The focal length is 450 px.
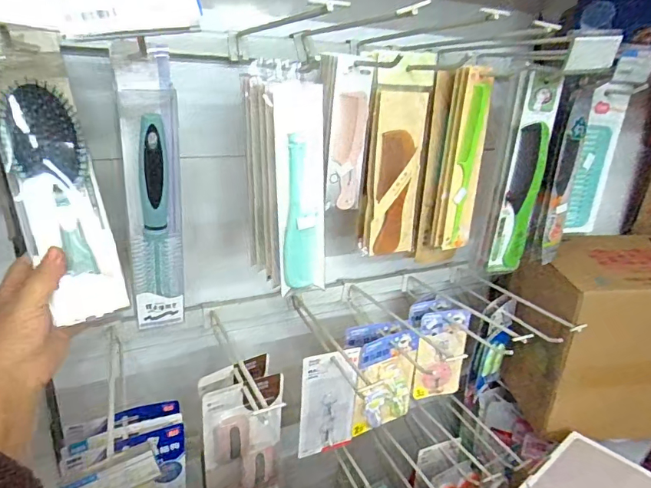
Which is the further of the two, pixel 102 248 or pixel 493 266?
pixel 493 266

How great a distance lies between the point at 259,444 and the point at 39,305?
1.199ft

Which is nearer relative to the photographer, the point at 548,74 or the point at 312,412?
the point at 548,74

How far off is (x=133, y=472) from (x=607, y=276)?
29.86 inches

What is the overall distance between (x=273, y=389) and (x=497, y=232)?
375 millimetres

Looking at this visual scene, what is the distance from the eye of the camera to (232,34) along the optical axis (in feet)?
1.949

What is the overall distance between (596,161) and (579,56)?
8.33 inches

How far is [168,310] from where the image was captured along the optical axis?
0.461m

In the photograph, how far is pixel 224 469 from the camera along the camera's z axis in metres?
0.607

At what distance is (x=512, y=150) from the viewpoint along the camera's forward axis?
23.34 inches

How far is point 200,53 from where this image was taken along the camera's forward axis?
59.1 centimetres

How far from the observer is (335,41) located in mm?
691

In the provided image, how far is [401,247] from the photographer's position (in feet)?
2.168

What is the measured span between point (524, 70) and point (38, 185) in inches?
22.41

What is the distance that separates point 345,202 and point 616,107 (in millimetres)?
446

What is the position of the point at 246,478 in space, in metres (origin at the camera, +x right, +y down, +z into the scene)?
(-0.110, 0.324, 0.619)

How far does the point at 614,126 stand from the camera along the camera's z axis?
687 mm

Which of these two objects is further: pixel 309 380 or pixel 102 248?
pixel 309 380

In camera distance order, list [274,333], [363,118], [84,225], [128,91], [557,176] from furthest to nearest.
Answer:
[274,333], [557,176], [363,118], [84,225], [128,91]

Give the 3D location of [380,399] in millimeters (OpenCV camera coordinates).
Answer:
(90, 254, 733)

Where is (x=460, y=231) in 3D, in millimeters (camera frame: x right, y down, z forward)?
(193, -18, 643)

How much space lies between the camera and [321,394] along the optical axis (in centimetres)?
67.5

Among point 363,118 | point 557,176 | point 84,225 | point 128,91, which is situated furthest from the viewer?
point 557,176
